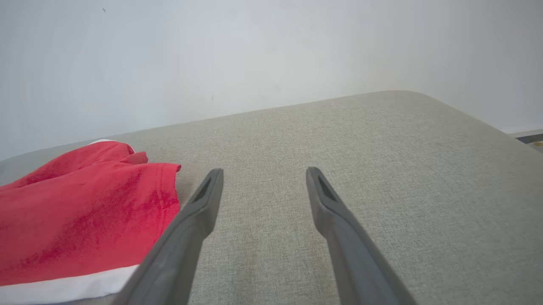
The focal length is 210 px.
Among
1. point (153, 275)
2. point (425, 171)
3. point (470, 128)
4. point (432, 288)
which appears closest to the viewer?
point (153, 275)

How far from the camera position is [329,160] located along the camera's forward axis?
259mm

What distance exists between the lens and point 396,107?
1.214 ft

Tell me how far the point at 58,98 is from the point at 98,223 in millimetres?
672

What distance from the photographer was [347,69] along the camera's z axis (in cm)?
58.8

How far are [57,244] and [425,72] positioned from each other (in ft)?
2.786

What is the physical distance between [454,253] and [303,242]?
12.0 centimetres

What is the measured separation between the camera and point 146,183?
206 mm

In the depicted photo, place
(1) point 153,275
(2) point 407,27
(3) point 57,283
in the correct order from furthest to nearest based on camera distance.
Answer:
(2) point 407,27
(3) point 57,283
(1) point 153,275

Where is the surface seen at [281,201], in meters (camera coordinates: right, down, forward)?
(0.009, 0.035, 0.215)

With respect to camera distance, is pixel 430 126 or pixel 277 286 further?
pixel 430 126

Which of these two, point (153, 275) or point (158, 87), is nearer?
point (153, 275)

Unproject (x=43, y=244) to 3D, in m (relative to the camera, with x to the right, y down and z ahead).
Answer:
(-0.209, 0.070, 0.176)

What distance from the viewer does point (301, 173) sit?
0.809 ft

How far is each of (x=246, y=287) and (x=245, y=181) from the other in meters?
0.117

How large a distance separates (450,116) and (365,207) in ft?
0.883

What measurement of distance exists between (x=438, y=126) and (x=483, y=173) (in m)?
0.111

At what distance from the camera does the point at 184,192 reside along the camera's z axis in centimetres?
24.2

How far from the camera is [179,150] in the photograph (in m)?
0.328

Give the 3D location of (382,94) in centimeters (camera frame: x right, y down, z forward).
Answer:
(24.3, -16.2, 45.6)

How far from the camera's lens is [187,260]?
6.9cm

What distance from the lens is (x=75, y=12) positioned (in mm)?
482
